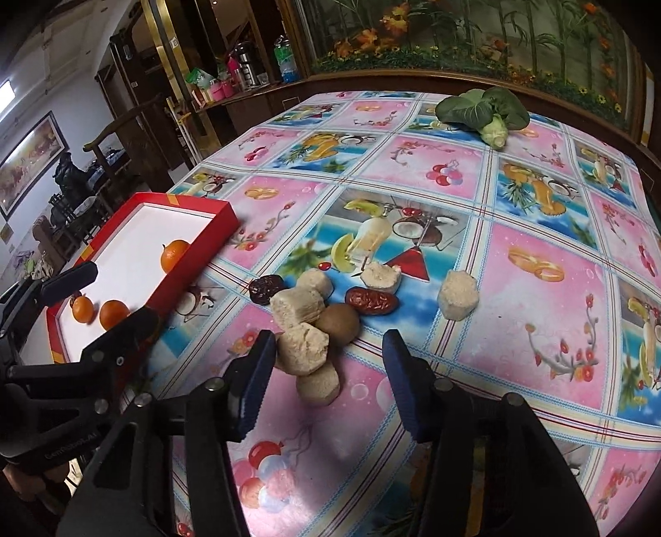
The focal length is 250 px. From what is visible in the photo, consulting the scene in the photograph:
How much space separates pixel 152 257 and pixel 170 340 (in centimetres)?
12.4

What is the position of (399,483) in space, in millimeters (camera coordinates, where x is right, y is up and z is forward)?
(36, -105, 90)

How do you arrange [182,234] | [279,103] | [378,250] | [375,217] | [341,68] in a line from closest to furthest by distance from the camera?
[378,250] → [375,217] → [182,234] → [341,68] → [279,103]

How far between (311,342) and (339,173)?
0.21 meters

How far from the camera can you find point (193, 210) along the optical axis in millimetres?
272

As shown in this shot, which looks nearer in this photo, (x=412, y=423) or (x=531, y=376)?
(x=412, y=423)

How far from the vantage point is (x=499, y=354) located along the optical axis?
0.389ft

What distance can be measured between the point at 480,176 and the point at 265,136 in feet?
1.21

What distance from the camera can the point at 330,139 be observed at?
34.8 cm

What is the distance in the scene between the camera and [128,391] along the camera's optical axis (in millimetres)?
148

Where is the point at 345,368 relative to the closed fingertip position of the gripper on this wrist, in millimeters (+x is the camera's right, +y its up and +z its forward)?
(9, -18, 9)

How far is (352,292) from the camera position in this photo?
15.2 centimetres

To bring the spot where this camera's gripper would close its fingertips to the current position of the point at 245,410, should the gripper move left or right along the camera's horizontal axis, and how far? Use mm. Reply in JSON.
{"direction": "left", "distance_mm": 26}

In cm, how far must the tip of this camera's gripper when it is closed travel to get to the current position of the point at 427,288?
7.6

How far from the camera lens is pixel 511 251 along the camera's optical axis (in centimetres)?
15.9

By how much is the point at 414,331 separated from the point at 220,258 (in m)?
0.18

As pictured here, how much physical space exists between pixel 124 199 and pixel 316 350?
13.806ft

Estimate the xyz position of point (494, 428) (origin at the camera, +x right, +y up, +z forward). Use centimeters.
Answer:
(5.4, -5.0, 5.7)

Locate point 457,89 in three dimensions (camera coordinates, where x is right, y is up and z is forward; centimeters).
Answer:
(56.2, 79.3, 78.1)

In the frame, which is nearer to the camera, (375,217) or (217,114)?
(375,217)

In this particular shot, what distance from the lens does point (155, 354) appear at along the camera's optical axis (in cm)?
16.9

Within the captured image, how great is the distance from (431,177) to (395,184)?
1.59 inches

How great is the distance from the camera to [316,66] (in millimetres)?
1091

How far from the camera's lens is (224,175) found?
0.35m

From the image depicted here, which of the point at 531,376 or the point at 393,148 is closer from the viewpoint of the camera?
the point at 531,376

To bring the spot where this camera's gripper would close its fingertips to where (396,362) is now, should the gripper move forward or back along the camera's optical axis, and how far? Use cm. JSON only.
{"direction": "back", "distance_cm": 3.5}

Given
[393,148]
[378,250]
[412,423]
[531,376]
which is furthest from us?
[393,148]
